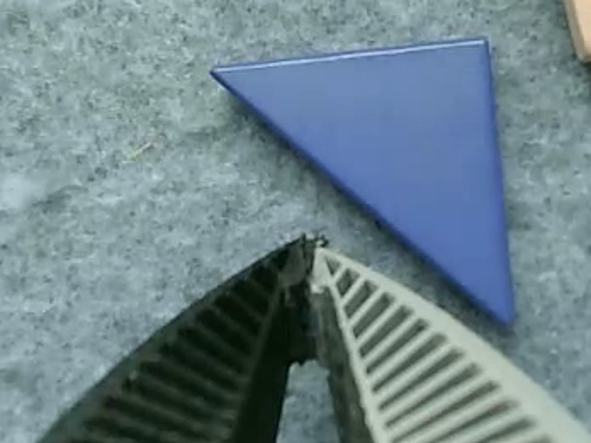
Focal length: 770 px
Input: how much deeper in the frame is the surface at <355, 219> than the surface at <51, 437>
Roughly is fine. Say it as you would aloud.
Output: four centimetres
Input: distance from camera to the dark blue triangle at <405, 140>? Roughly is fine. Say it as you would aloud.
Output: twelve centimetres
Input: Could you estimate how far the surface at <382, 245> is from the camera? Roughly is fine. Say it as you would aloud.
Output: thirteen centimetres
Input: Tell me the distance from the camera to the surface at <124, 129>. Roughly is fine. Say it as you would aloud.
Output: fourteen centimetres
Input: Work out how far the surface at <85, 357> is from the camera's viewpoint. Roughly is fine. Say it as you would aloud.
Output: fourteen centimetres
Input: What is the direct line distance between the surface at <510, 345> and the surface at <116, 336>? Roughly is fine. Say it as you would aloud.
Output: seven centimetres
